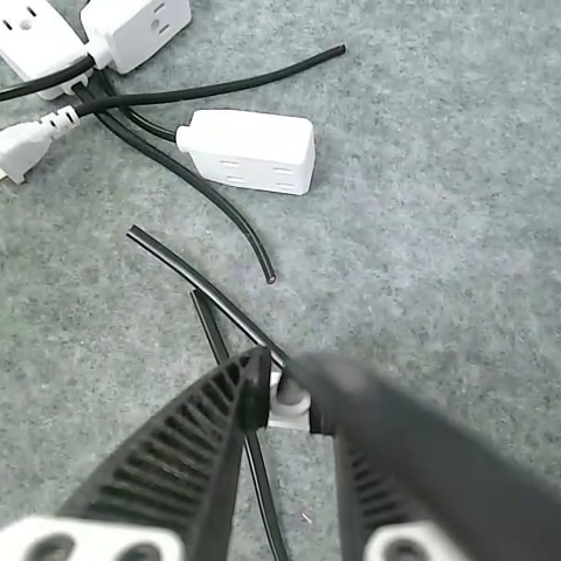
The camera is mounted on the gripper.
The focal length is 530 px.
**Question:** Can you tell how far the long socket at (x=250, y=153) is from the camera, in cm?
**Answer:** Estimated at 21.3 centimetres.

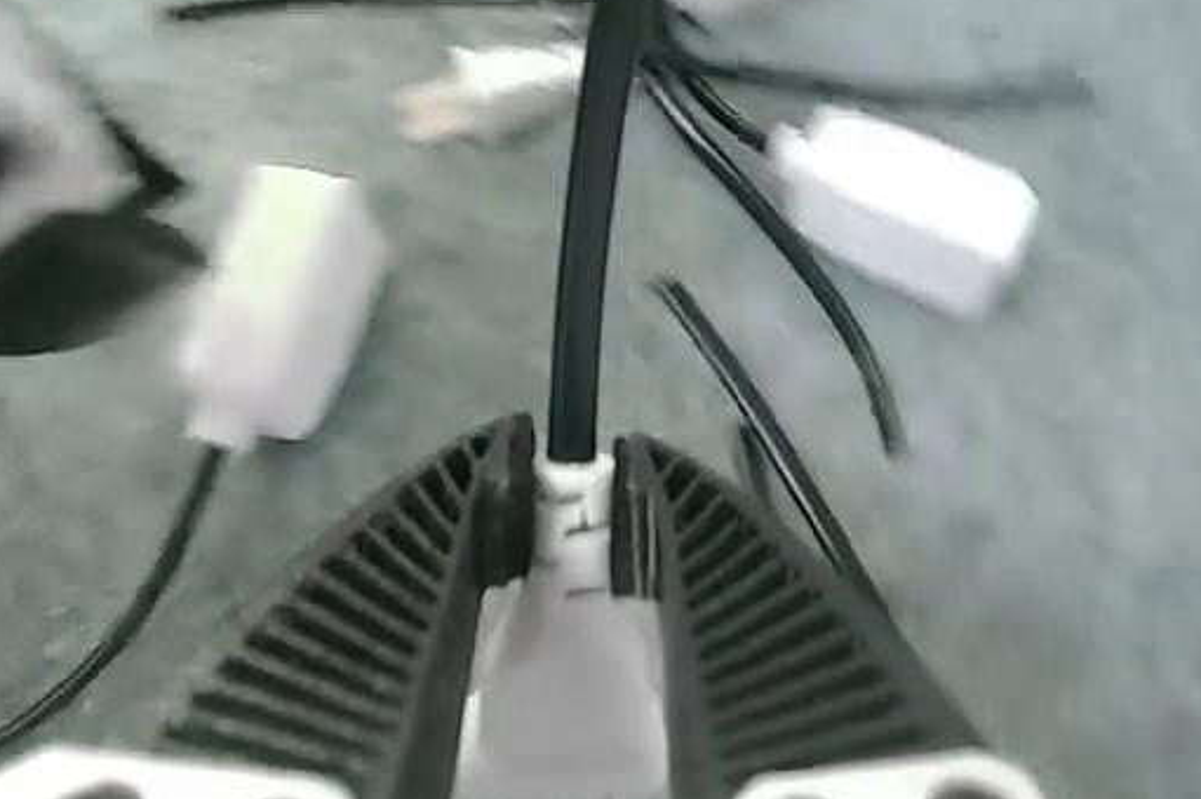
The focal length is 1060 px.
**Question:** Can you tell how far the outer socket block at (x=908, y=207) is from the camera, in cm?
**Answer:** Estimated at 24.0 centimetres.

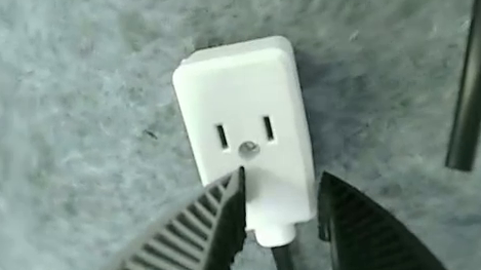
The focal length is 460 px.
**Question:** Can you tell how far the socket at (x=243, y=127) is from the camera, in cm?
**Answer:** Estimated at 11.0 centimetres.

